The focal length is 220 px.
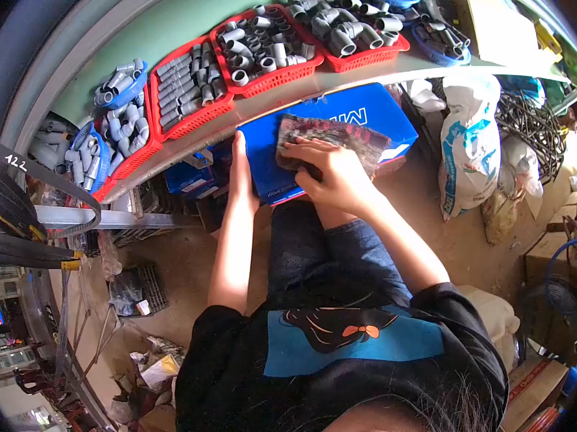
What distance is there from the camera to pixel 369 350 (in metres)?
0.187

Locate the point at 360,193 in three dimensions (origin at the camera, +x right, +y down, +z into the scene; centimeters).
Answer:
(9.1, -2.8, 27.4)

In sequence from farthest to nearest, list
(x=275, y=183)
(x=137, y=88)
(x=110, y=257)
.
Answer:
(x=110, y=257) > (x=137, y=88) > (x=275, y=183)

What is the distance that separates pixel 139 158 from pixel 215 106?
0.797ft

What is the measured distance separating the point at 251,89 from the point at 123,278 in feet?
4.066

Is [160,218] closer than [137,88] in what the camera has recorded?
No

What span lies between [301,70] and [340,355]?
0.485m

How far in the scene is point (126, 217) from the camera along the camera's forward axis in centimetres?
48.5

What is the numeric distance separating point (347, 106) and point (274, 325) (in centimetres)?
36.8

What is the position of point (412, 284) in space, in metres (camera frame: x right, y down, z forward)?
(0.201, 0.111, 0.306)

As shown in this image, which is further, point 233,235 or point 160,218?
point 160,218

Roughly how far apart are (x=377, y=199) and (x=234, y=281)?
0.877 feet

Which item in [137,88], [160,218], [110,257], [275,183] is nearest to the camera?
[275,183]

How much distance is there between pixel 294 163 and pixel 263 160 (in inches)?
2.29

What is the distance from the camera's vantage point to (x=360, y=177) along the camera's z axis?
0.933 feet

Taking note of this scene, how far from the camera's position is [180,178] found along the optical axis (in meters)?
0.674

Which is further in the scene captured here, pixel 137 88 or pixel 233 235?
pixel 137 88

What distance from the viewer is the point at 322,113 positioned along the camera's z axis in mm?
350

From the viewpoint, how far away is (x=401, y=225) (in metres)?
0.288

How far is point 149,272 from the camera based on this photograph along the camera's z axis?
1.089 m

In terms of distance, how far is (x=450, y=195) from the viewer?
83.6 cm

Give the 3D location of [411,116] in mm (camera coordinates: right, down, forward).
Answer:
(579, -464, 844)

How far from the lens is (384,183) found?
1047 millimetres
